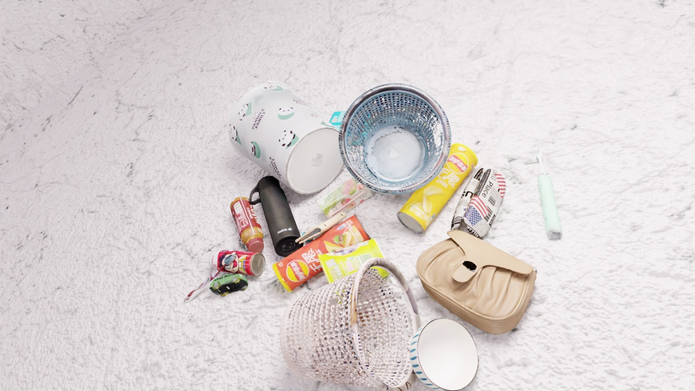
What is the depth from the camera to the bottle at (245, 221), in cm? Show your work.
Edge pixels: (237, 197), (258, 252)
True span across the line of sight ≈ 14.8 cm
Apparent span = √((258 - 237)² + (252 - 197)²) = 59 px
Focal length ≈ 500 px
Distance from the camera = focal length × true span / apparent span = 500 × 14.8 / 59 = 125.4 cm
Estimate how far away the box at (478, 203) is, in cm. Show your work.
Edge pixels: (495, 170), (467, 232)
True span across the line of sight ≈ 14.0 cm
Apparent span = √((495 - 467)² + (232 - 170)²) = 68 px
Distance from the camera = focal length × true span / apparent span = 500 × 14.0 / 68 = 102.9 cm
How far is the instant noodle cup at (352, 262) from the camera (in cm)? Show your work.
Edge pixels: (324, 274), (383, 256)
True span across the line of sight ≈ 12.5 cm
Apparent span = √((383 - 324)² + (274 - 256)²) = 62 px
Distance from the camera = focal length × true span / apparent span = 500 × 12.5 / 62 = 100.8 cm
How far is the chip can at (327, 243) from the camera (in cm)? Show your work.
Edge pixels: (278, 280), (362, 226)
True span across the line of sight ≈ 21.8 cm
Apparent span = √((362 - 278)² + (280 - 226)²) = 100 px
Distance from the camera = focal length × true span / apparent span = 500 × 21.8 / 100 = 109.0 cm
